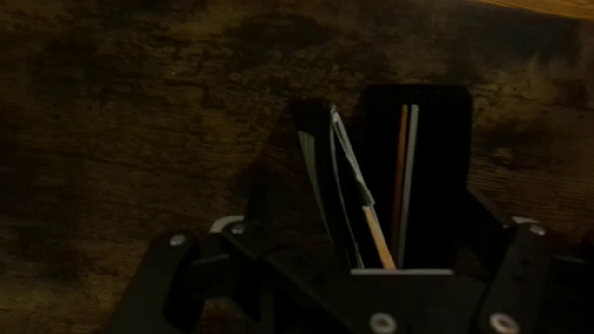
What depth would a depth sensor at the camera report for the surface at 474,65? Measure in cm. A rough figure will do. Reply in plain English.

From the viewpoint of this photo, the surface at 474,65 is 21 centimetres away.

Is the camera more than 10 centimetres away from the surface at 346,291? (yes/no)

no

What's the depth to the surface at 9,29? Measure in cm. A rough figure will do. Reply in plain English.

The camera is separated from the surface at 9,29 by 21 centimetres.

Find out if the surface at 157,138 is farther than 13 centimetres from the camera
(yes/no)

yes

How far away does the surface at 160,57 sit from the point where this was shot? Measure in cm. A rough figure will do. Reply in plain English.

The camera sees the surface at 160,57 at a depth of 21 centimetres.

